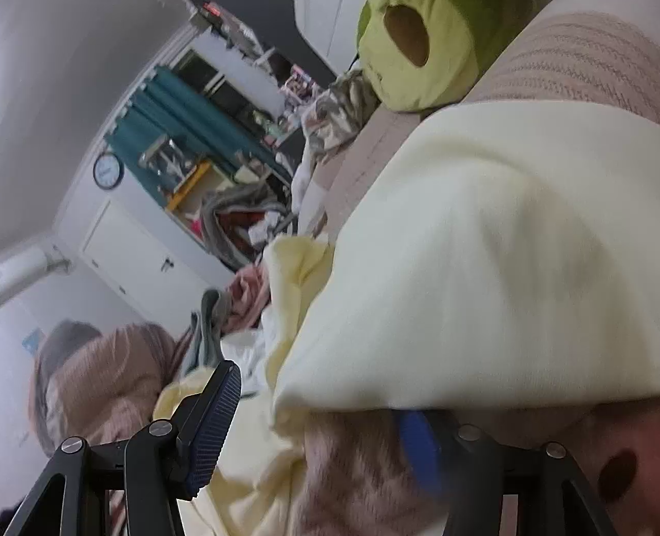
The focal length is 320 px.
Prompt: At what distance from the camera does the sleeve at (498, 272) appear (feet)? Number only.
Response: 0.3

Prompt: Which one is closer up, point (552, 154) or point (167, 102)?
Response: point (552, 154)

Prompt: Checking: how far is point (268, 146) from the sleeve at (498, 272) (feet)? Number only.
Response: 10.1

